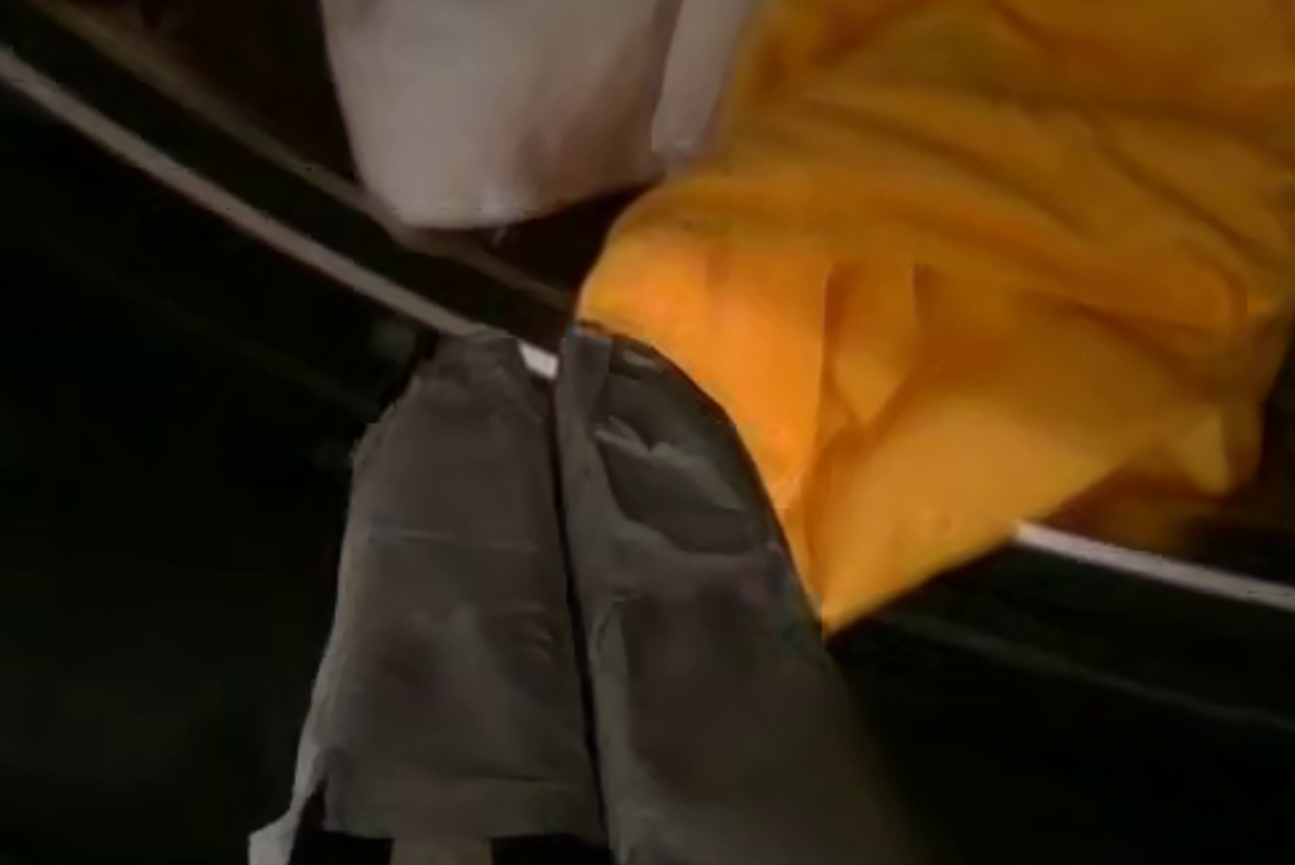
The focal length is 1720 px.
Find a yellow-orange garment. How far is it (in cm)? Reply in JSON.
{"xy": [969, 267], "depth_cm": 23.4}
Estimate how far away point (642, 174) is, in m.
0.267
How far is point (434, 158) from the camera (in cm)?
25.5
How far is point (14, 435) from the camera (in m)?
0.232
